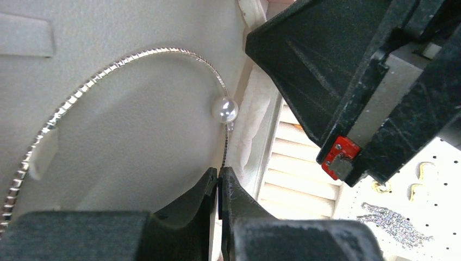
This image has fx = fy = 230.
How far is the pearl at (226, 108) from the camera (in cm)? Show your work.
Real size ≈ 1.3 cm
Endpoints: (216, 118), (234, 101)
Size in pixels = √((234 − 216)² + (118 − 101)²) = 25 px
Distance = focal length × real size ÷ size in pixels = 230 × 1.3 ÷ 25 = 12.0 cm
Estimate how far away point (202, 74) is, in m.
0.116
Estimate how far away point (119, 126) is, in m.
0.079
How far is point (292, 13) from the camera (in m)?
0.097
